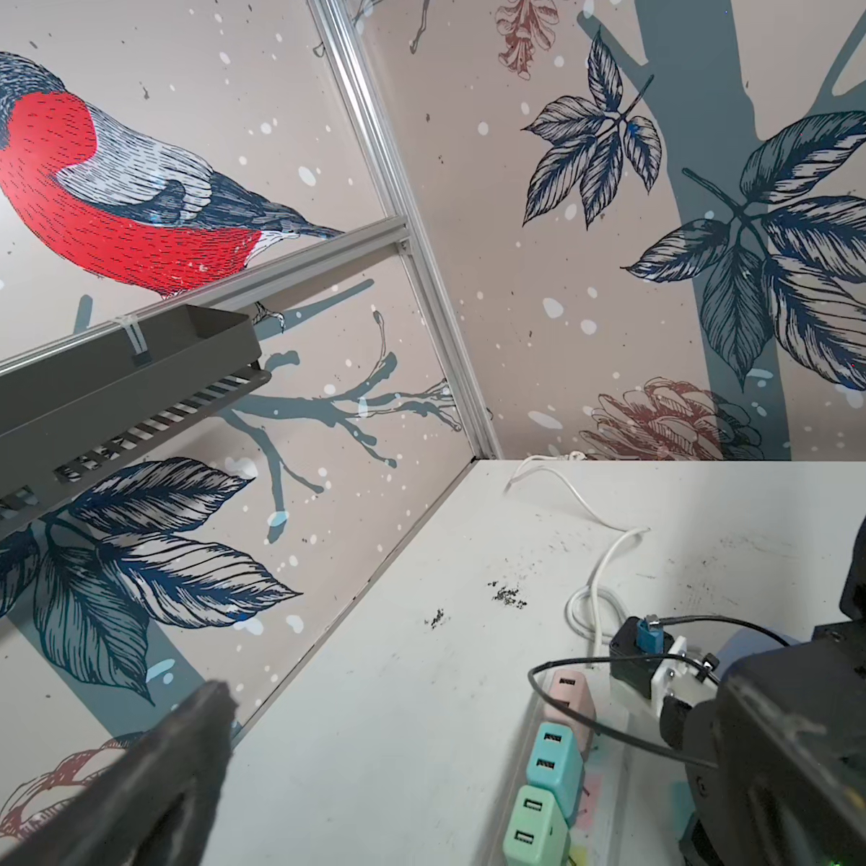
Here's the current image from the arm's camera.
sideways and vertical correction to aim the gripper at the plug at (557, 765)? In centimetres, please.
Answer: You'd go 6.1 centimeters right and 25.2 centimeters down.
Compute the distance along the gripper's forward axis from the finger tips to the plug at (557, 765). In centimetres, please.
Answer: I'd say 13.4 centimeters.
